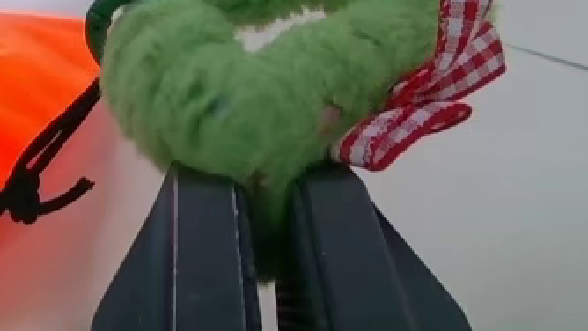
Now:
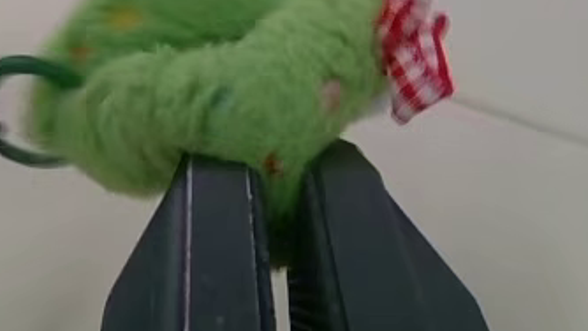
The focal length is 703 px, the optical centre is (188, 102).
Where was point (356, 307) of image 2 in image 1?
on the gripper
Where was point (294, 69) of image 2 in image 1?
moved
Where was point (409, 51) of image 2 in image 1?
on the gripper
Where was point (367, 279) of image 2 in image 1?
on the gripper
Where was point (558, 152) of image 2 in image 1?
out of view
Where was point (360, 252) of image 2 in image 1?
on the gripper
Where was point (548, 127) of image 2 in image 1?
out of view
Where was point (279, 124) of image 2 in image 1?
moved
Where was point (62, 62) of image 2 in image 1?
on the gripper
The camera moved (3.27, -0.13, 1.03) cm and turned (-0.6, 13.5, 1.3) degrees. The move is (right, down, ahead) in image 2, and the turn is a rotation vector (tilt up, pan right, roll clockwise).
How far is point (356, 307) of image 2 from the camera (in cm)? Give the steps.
Match in image 1: it moves with the camera, so can't triangulate
Depth: about 6.3 cm
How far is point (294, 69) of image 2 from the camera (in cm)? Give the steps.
Match in image 1: it moved, so can't triangulate
Depth: about 8.4 cm
